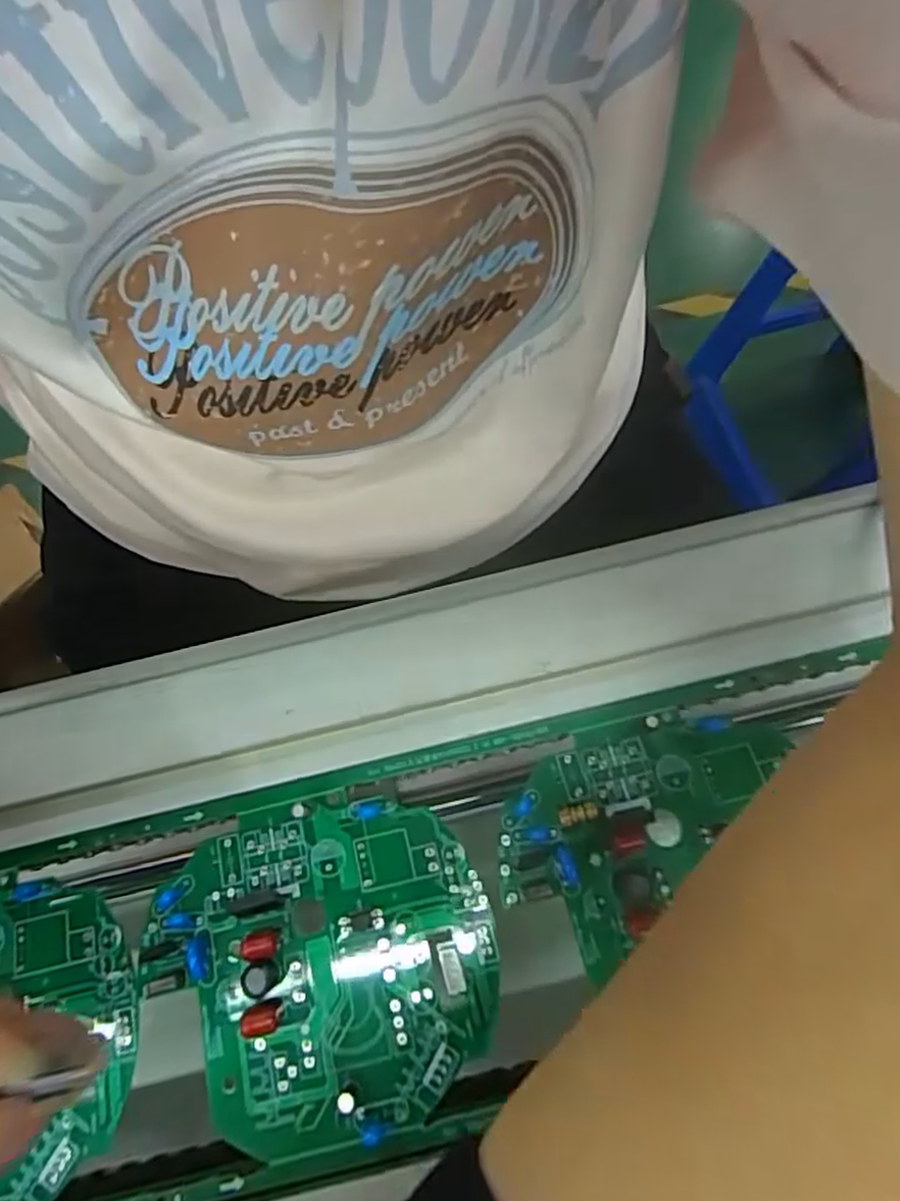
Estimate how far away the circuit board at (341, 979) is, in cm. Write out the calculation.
Endpoints: (300, 802), (300, 1159)
Physical span ~ 10.0 cm
Apparent span = 1159 - 802 = 357 px
Focal length ~ 690 px
Distance = focal length * physical span / apparent span = 690 * 10.0 / 357 = 19.3 cm
